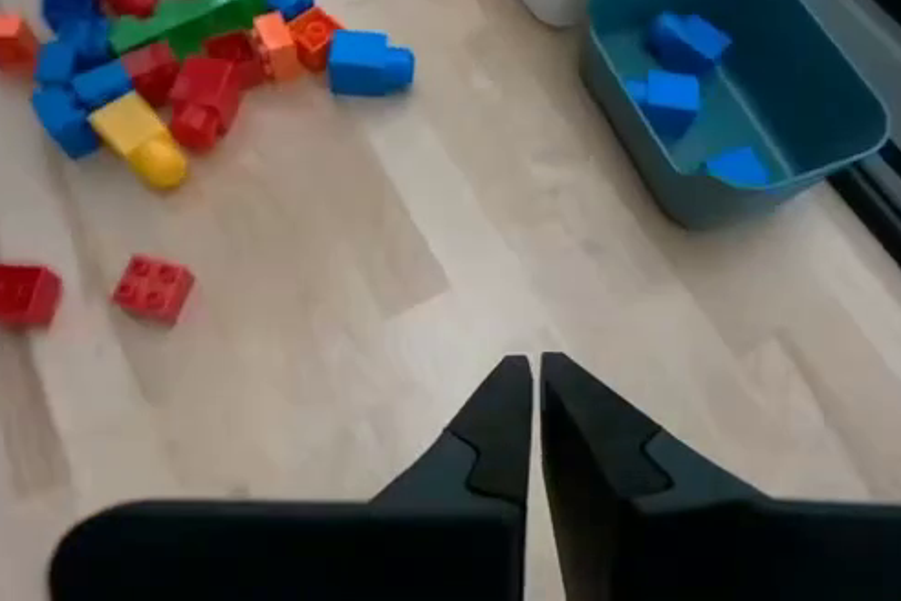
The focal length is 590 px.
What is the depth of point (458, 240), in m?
0.399
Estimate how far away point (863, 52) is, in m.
1.629
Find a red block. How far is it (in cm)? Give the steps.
Pixel: (19, 290)
Edges: (12, 325), (17, 267)
Apparent span = √((17 − 12)² + (325 − 267)²) = 58 px
True span ≈ 3.4 cm
Depth = focal length × true span ÷ apparent span = 590 × 3.4 ÷ 58 = 34.6 cm
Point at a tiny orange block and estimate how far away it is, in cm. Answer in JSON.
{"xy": [315, 26], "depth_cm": 42.7}
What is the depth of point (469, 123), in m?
0.438
